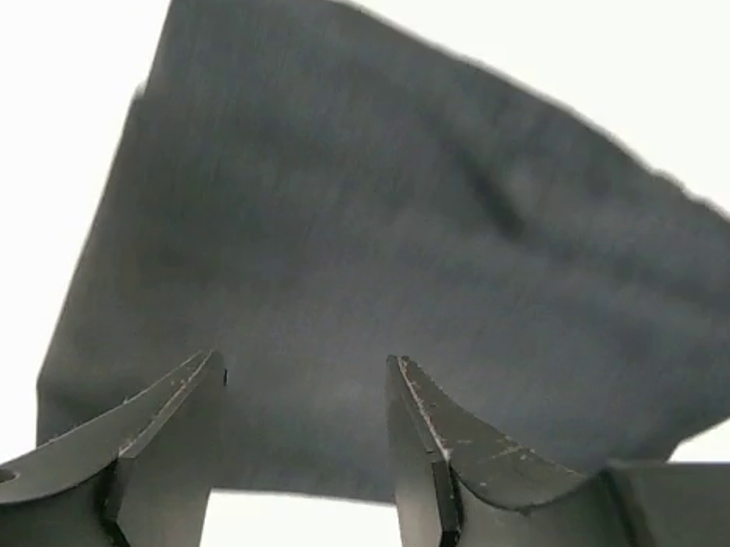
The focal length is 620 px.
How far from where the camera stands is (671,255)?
1.030 feet

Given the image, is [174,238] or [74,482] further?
[174,238]

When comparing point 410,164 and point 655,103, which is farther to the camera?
point 655,103

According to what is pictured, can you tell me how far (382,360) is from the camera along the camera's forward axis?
0.932 feet

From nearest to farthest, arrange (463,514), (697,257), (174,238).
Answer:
(463,514) → (174,238) → (697,257)

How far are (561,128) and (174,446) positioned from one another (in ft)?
0.808

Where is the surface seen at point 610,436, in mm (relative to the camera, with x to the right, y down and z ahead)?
(133, 89, 337)

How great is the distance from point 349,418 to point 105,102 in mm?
177

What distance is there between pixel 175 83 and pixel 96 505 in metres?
0.198

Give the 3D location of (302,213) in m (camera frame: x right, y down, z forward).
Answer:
(-0.026, -0.024, 0.249)

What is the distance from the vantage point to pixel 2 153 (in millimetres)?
238

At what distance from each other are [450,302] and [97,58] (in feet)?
0.589

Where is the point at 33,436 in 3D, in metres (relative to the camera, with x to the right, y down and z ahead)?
(-0.168, 0.083, 0.296)

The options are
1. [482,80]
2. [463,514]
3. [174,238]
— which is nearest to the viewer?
[463,514]

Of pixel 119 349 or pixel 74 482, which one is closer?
pixel 74 482

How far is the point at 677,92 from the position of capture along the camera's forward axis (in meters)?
0.303

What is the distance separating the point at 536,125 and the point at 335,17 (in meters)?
0.105

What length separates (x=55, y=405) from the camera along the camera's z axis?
254 millimetres

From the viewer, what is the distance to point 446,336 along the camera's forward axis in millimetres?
289

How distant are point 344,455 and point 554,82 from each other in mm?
205

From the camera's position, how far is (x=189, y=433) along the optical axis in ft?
0.376

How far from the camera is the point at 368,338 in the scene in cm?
27.7

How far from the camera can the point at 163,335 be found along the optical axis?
0.255 m
